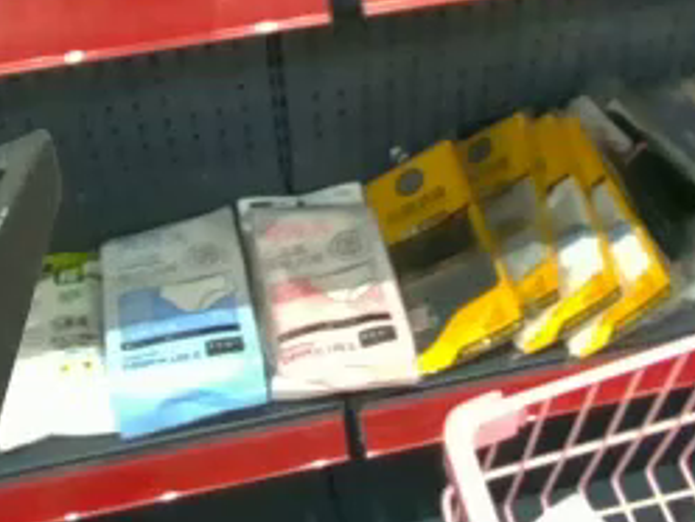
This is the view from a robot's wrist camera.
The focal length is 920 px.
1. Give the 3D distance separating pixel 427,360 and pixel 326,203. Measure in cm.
Best guess: 18.4 cm.
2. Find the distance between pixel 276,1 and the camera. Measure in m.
Around 0.427 m.
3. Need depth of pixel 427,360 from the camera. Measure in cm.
Maybe 74.9 cm.
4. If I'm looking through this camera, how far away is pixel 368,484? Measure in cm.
Maybe 112.0 cm.
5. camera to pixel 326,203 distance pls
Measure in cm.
Looks like 84.5 cm.
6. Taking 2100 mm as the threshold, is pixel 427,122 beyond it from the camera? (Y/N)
N.
